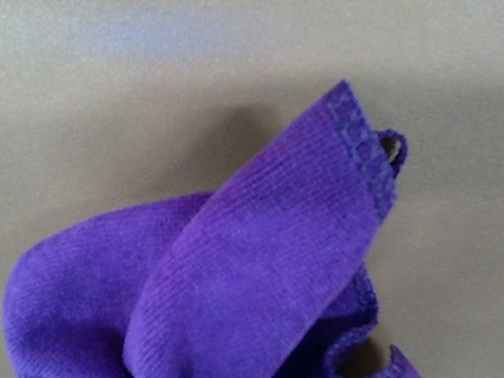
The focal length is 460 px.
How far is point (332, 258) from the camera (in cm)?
11.3
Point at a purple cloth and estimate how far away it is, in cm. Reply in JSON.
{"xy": [171, 317], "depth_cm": 11.2}
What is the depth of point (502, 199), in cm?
13.4
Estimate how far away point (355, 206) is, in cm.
11.0
